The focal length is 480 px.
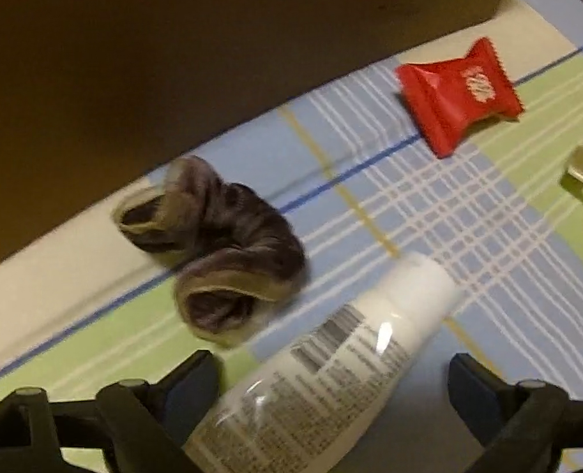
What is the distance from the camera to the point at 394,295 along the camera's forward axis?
152 mm

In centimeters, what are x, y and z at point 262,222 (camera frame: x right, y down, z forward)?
(-1.0, -0.5, 16.4)

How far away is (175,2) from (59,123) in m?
0.06

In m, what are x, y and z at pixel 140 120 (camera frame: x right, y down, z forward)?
(-0.057, -0.043, 0.169)

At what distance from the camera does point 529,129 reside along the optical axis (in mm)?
230

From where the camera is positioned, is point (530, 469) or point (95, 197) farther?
point (95, 197)

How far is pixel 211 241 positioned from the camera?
16.3cm

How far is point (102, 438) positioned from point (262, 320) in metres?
0.09

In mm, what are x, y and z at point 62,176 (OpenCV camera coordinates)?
(-86, -22, 164)

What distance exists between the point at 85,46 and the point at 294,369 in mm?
119

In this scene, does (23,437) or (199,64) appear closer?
(23,437)

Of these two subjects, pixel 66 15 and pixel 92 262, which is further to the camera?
pixel 92 262

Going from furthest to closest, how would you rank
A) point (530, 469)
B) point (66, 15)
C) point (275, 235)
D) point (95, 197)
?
point (95, 197) → point (275, 235) → point (66, 15) → point (530, 469)

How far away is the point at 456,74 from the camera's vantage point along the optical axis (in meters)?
0.21

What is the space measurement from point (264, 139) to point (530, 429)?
0.547ft

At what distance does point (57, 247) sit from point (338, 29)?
152 millimetres

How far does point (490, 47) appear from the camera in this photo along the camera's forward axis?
0.22 m

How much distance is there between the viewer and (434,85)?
21.0 centimetres

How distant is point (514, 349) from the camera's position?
0.559ft

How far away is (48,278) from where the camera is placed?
0.17 meters

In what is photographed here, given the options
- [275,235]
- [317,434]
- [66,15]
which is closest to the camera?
[66,15]

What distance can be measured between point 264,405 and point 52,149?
112 mm

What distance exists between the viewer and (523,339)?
0.17m
